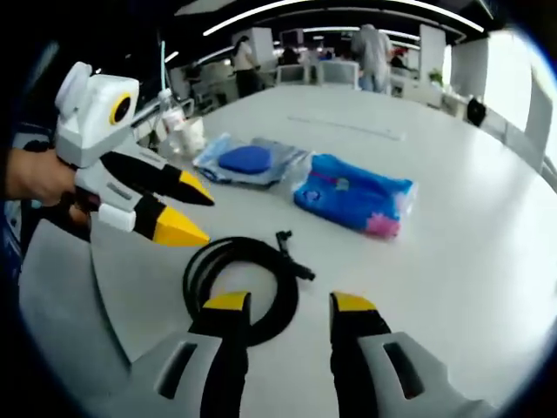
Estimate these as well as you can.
Tell me the distance from the viewpoint to the point at (x=434, y=132). Answer in inches. about 14.5 inches
Tell me the distance from the viewpoint to the point at (x=213, y=247). Answer in inches. about 7.6 inches
Tell me the distance from the viewpoint to the point at (x=374, y=243). Answer in inches. about 7.0 inches
